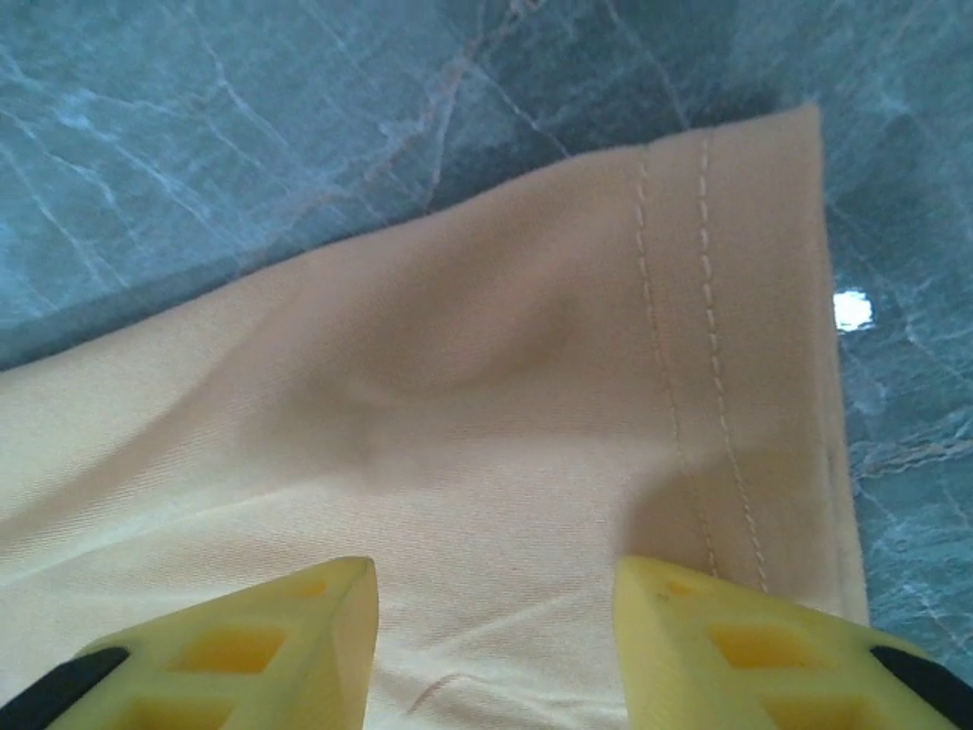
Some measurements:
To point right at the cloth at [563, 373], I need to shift 0.4 inches right and 1.4 inches up.
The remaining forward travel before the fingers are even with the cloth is 0.2 inches.
